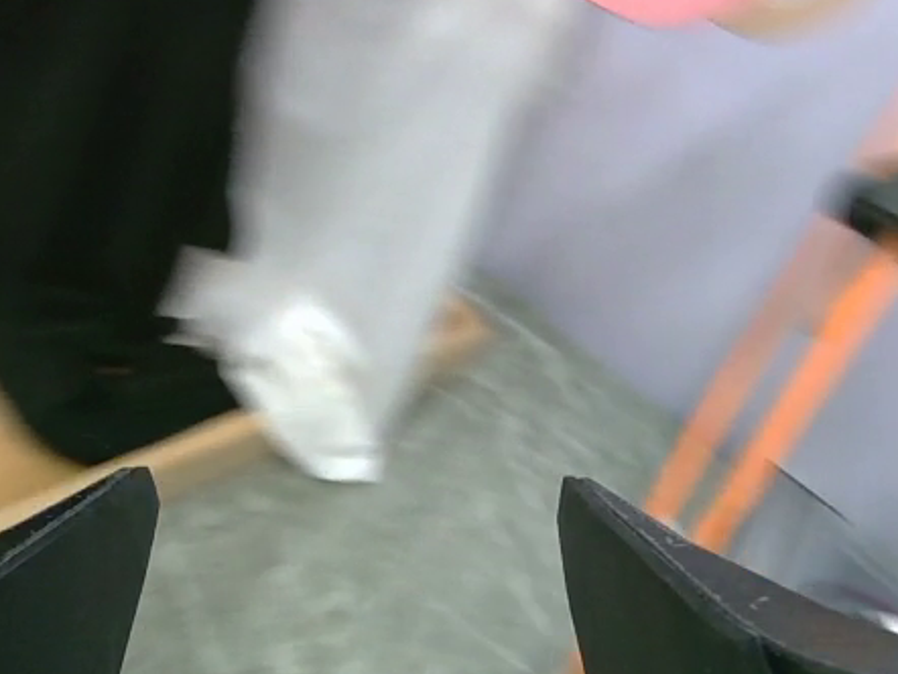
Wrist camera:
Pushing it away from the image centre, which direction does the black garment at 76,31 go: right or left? Left.
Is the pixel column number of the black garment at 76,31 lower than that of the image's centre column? Yes.
